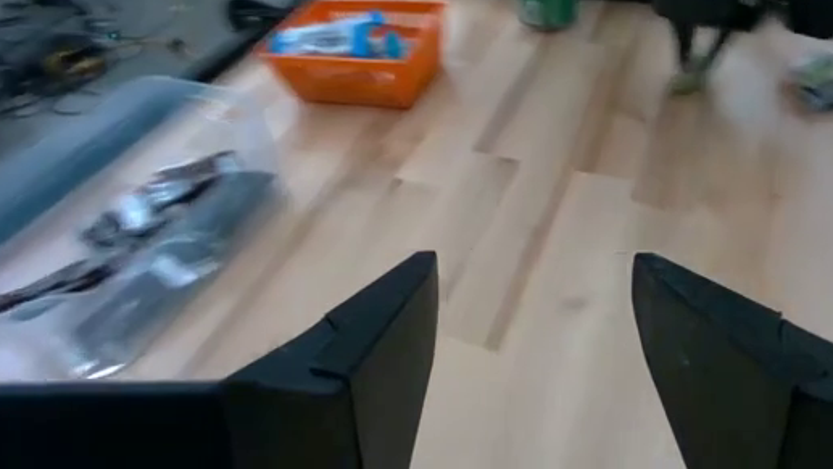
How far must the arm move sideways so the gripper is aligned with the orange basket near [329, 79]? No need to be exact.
Left by 15cm.

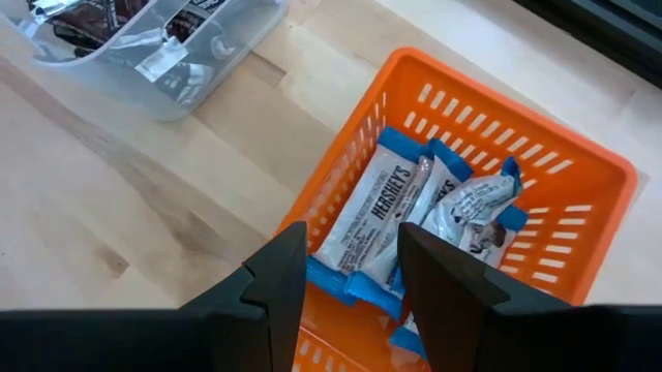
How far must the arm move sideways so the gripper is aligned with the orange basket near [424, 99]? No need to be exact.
Right by 4cm.

